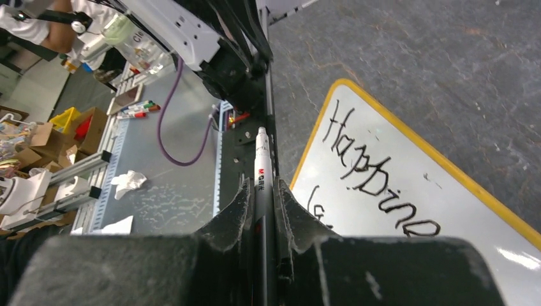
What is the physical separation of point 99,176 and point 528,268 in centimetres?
84.7

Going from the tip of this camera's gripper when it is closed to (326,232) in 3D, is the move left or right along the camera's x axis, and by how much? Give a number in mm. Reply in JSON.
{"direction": "right", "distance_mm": 18}

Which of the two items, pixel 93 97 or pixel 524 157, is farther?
pixel 93 97

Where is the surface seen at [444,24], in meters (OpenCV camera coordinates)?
(0.276, -0.204, 0.430)

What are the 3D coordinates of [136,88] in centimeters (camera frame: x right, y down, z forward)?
(-41.7, -20.4, 86.1)

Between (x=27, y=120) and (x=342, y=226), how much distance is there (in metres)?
4.89

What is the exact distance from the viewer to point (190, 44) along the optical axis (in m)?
0.41

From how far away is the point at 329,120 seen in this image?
0.29m

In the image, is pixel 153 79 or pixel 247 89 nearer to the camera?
pixel 247 89

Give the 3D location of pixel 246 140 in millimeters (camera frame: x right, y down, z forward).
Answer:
(-43, -25, 521)

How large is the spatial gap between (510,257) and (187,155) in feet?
1.80

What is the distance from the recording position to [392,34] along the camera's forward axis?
472mm

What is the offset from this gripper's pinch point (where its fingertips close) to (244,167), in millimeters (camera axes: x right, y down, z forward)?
(-43, 9, 350)

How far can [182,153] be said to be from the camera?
614mm

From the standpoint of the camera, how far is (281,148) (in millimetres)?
483

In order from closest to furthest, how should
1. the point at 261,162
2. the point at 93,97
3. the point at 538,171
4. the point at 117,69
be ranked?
1. the point at 261,162
2. the point at 538,171
3. the point at 117,69
4. the point at 93,97

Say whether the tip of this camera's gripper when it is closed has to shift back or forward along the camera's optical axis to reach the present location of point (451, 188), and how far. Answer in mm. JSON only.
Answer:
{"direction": "forward", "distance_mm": 40}

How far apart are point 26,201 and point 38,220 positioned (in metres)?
0.07

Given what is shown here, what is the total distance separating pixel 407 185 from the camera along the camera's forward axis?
21.9 centimetres

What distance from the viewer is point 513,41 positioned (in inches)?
14.41

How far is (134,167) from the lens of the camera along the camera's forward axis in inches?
26.74

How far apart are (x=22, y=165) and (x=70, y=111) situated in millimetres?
668

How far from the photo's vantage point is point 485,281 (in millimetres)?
31

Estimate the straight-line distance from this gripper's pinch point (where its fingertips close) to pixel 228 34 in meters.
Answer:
0.11

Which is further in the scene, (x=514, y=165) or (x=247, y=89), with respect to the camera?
(x=247, y=89)

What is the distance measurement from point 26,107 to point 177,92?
4.46 meters

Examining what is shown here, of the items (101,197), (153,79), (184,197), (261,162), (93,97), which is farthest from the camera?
(93,97)
